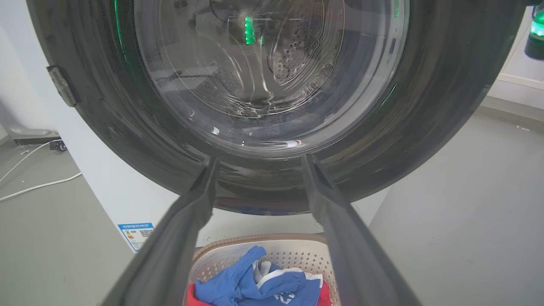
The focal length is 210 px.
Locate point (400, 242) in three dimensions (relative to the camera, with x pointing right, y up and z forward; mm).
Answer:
(364, -263, 569)

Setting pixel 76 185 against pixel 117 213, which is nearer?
pixel 117 213

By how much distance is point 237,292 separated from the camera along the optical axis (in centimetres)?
30.6

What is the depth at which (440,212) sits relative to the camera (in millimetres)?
653

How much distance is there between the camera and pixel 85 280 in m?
0.47

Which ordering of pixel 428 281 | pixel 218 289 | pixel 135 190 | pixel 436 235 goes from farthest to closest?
pixel 436 235, pixel 428 281, pixel 135 190, pixel 218 289

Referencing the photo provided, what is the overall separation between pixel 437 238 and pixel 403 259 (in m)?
0.15

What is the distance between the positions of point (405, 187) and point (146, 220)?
2.650 feet

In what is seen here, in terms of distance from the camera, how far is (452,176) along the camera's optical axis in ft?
2.59

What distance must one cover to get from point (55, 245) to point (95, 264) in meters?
0.15

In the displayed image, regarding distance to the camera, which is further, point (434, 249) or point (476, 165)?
point (476, 165)

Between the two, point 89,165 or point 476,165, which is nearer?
point 89,165

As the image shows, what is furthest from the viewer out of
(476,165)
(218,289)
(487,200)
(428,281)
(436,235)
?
(476,165)

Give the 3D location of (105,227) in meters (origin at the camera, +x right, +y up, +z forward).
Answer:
(-0.466, -0.226, 0.581)

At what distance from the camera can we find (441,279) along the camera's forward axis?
0.49 metres

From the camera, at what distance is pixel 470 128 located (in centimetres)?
109.5

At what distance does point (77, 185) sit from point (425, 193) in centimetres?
122.1

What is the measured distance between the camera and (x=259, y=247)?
36.2cm

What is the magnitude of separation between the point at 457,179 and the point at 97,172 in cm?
110.5

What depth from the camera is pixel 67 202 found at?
64.9 cm

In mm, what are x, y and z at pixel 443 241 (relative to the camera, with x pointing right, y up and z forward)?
(497, -266, 572)

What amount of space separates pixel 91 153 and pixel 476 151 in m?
1.38

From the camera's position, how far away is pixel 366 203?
19.71 inches
